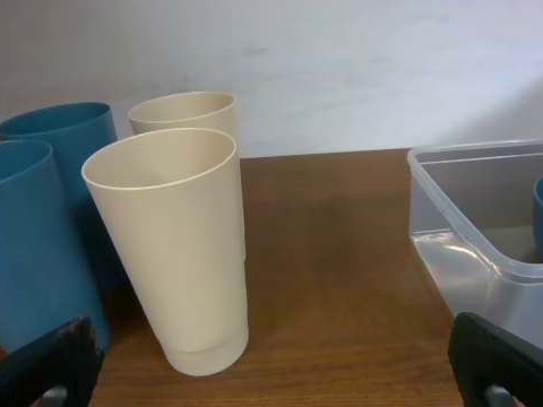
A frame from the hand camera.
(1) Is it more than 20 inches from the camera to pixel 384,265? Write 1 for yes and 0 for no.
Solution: 0
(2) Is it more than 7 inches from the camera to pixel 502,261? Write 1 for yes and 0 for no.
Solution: 1
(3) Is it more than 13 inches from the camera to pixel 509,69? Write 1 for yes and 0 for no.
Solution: 1
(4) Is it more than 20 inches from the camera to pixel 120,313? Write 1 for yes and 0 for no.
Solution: 0
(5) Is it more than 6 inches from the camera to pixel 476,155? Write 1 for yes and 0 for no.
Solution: 1
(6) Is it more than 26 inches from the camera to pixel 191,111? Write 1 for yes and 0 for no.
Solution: 0
